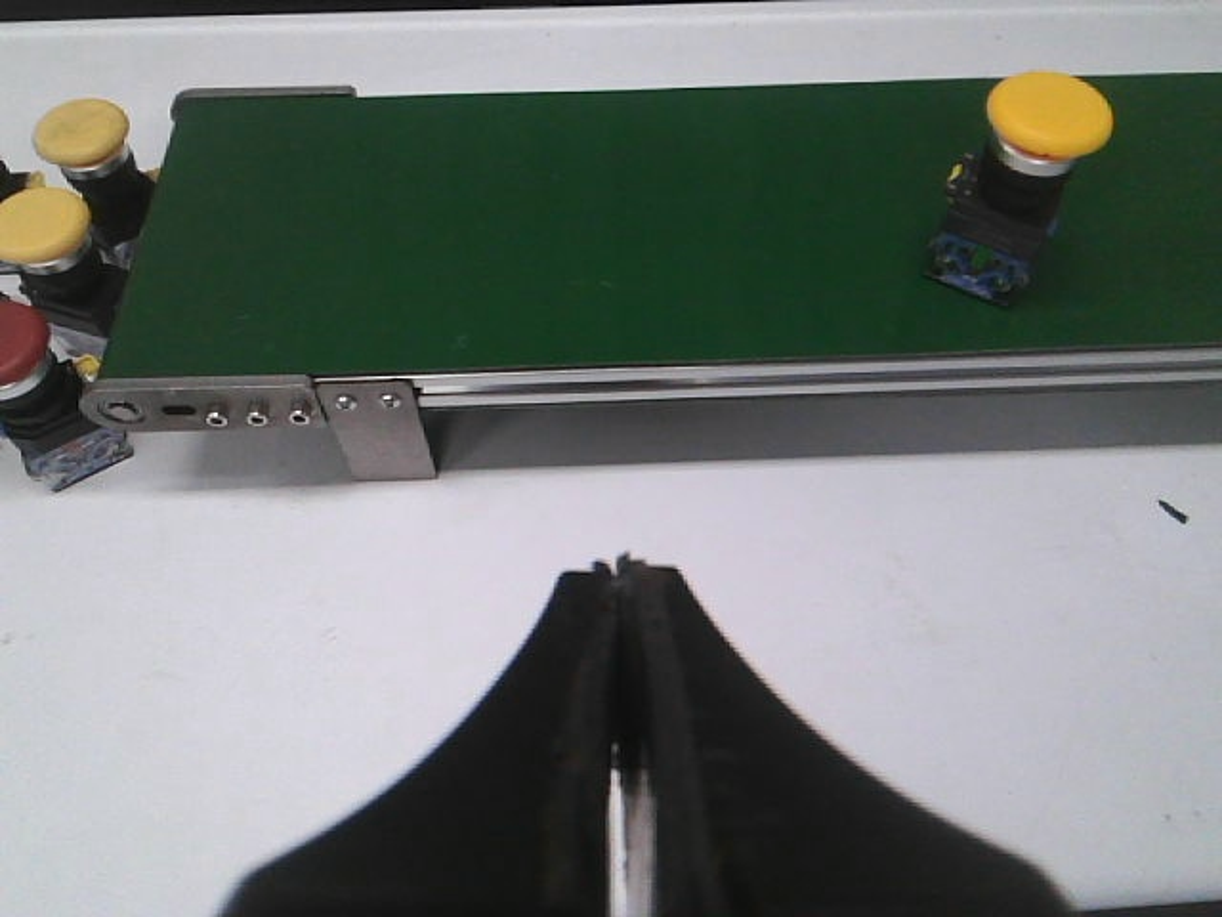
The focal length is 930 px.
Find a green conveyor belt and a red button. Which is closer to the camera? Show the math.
Green conveyor belt: at (426, 234), depth ≈ 36.7 cm
Red button: at (23, 329), depth ≈ 33.1 cm
Compare the depths: 33.1 < 36.7
Closer: red button
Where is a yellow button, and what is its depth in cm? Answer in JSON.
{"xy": [1054, 115], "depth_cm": 30.7}
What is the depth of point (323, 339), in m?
0.337
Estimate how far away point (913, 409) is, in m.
0.407
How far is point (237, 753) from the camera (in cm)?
32.7
